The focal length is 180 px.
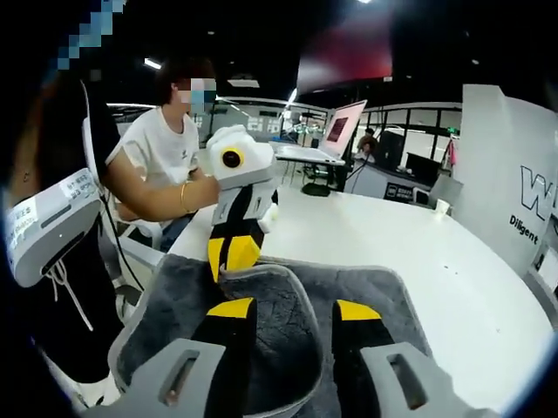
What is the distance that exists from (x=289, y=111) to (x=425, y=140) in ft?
12.747

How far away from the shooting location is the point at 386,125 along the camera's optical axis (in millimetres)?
4178

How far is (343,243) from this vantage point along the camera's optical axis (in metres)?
0.373

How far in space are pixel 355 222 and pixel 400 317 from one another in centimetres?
32.2

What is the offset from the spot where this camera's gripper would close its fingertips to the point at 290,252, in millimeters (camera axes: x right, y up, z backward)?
(-8, -6, -195)

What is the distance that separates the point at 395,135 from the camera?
7.198 feet

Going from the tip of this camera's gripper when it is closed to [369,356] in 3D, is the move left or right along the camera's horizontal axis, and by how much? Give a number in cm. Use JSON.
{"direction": "right", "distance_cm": 1.9}

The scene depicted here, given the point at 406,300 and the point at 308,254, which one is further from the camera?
the point at 308,254

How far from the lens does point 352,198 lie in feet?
2.212

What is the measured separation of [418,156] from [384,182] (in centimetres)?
162.9

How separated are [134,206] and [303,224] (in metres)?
0.390

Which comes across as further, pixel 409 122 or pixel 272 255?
pixel 409 122

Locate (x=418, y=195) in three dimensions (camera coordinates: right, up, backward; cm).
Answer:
(171.9, 29.2, -197.6)

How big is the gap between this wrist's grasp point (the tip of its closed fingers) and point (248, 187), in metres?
0.157

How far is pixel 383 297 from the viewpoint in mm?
210

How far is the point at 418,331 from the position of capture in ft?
0.519

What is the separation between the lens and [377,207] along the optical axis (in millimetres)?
635

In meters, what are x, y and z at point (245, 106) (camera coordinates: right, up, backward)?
(-1.335, 3.414, -4.789)

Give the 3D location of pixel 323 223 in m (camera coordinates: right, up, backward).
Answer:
(0.086, -0.014, -0.447)

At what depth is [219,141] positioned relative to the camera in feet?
0.670

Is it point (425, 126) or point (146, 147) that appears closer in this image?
point (146, 147)

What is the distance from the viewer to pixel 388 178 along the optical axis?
6.514ft

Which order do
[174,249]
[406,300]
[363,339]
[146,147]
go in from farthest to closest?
[146,147]
[174,249]
[406,300]
[363,339]

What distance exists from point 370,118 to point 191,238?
5.897 m

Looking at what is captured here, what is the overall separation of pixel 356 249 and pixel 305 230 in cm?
11.7

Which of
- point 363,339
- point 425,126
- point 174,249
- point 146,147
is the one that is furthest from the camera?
point 425,126

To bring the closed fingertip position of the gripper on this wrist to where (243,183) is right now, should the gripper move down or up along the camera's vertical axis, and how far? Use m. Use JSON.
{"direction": "up", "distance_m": 0.100}
